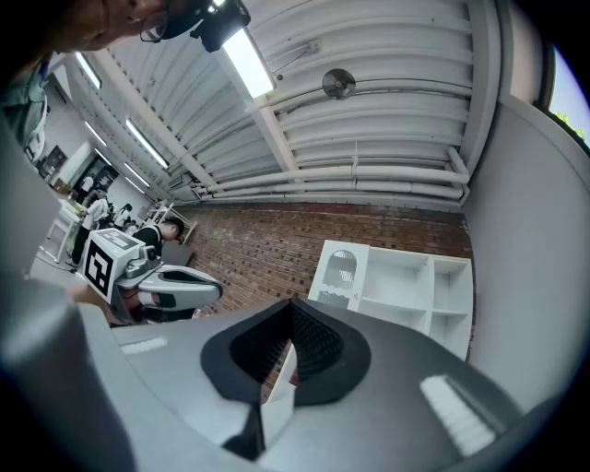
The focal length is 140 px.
(1) Less than 3.1 m between the lens and pixel (265,200)? Reply YES or NO.
Solution: YES
(2) Depth estimate for pixel (308,293), please. In m, please.
Solution: 1.15 m
(3) What distance separates pixel (358,201) from the camera in m?
Solution: 1.40 m
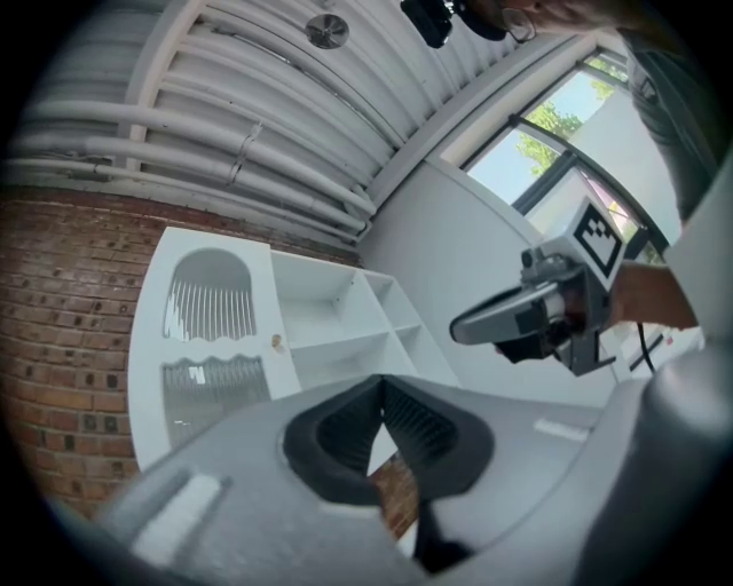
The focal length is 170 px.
(4) Less than 2 m between the lens and pixel (419,174)? Reply YES or NO.
Solution: YES
(5) Depth estimate for pixel (396,316), please. In m, please.
Solution: 0.98 m
(6) What distance separates pixel (490,237) from the camera in m?
Solution: 0.95 m
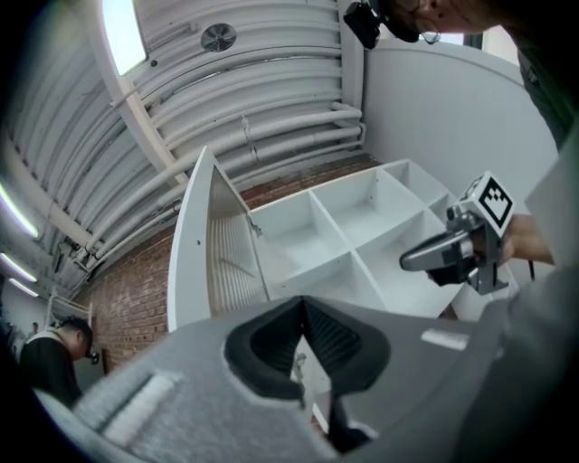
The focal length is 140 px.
(7) Less than 0.31 m between the lens and pixel (395,236)? Reply YES or NO.
Solution: NO
(8) Depth estimate for pixel (262,193), please. In m, please.
Solution: 1.11 m
(9) What distance separates pixel (322,125) from the camera in m?
Solution: 1.23 m
